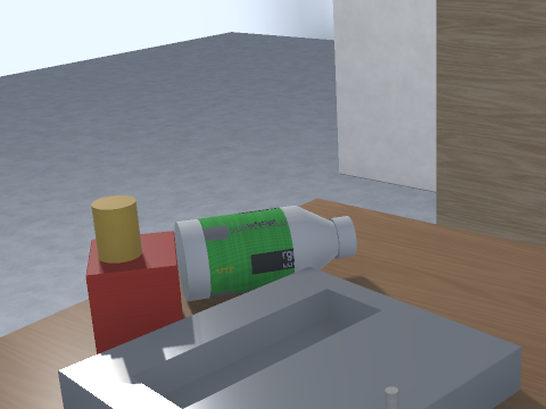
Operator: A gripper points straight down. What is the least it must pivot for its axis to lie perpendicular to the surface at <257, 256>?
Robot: approximately 76°
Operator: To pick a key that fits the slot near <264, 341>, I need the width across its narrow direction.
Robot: approximately 48 millimetres
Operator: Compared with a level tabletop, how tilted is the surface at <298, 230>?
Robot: approximately 47°
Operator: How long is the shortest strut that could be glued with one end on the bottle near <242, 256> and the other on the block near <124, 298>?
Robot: approximately 5 millimetres
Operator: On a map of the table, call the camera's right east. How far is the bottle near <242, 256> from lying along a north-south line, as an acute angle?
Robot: approximately 77°
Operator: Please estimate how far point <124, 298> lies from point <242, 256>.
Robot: approximately 96 millimetres
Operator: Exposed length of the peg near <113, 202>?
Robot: approximately 35 millimetres
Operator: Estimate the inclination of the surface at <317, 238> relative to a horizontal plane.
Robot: approximately 67°
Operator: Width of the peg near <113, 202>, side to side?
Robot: approximately 27 millimetres
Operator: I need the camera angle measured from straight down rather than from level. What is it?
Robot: approximately 71°
